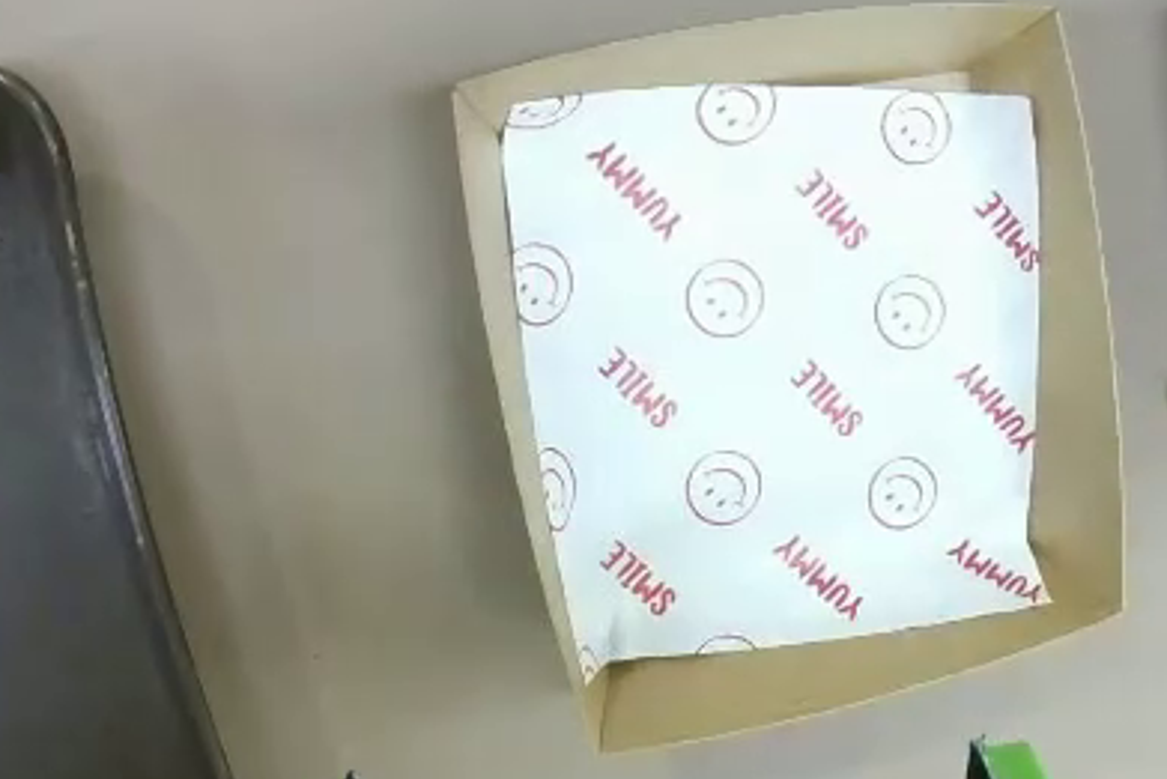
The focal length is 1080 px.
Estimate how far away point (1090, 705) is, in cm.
28.1
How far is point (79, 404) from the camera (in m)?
0.221
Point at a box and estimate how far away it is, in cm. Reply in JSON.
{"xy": [932, 46], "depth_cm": 22.5}
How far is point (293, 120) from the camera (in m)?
0.220
